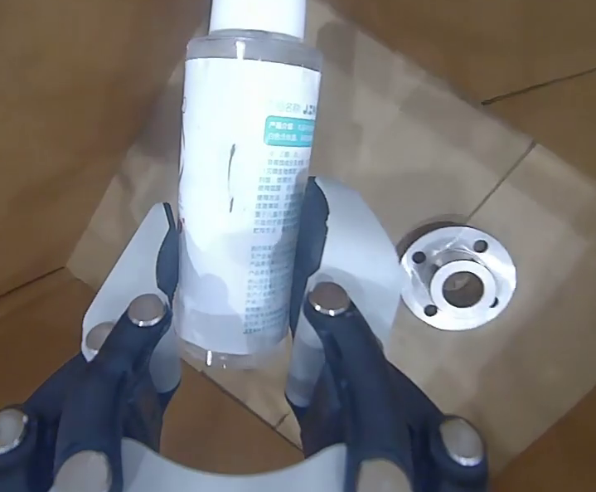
Going straight from the white spray bottle at pixel 244,154 to the point at 230,241 covers 1 inch.
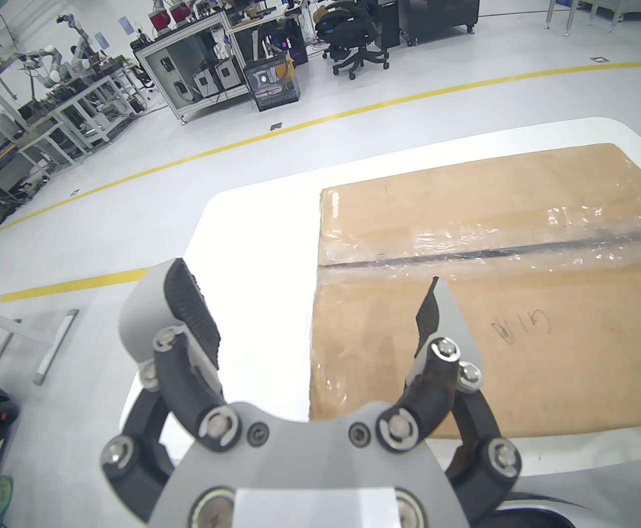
Going straight from the point at 552,452 to the point at 193,51 covers 163 inches.
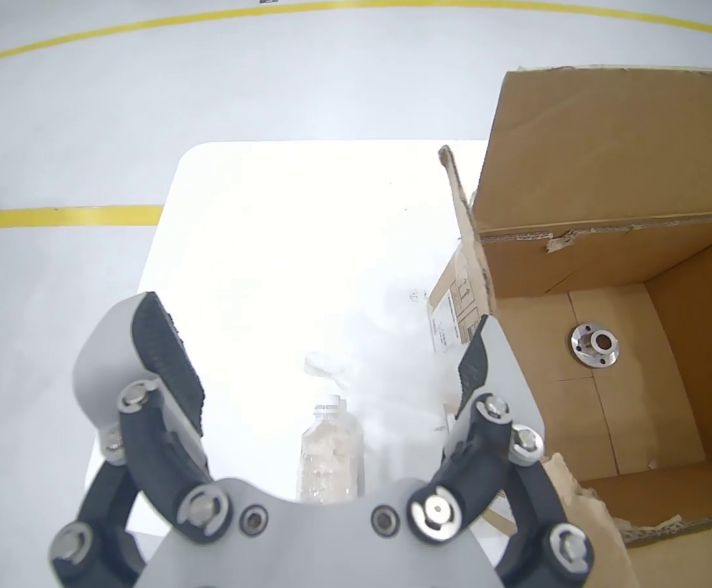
Going straight from the small metal flange at pixel 595,343 to the point at 74,213 covers 68 inches.
